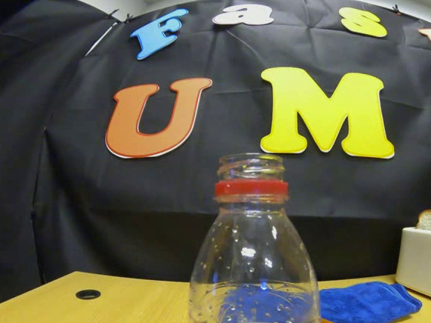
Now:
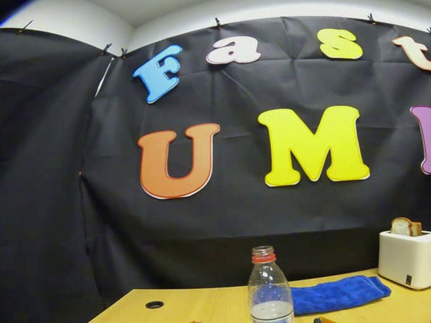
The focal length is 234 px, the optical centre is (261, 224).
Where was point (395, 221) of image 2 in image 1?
[424, 215]
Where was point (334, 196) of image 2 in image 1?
[349, 175]
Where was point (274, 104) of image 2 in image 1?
[284, 63]
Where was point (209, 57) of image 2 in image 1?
[216, 18]
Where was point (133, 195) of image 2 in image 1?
[93, 152]
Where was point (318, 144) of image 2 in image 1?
[333, 110]
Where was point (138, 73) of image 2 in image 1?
[136, 33]
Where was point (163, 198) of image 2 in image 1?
[127, 157]
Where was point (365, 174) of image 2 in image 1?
[388, 152]
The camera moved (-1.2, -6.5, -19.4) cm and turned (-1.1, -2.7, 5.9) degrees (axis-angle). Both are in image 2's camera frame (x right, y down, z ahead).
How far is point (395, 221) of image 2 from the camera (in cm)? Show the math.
In image 1: (424, 215)
Lens distortion: too large to triangulate
Estimated depth ≈ 63.0 cm
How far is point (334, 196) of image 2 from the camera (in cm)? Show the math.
In image 1: (349, 175)
Lens distortion: too large to triangulate
Estimated depth ≈ 67.8 cm
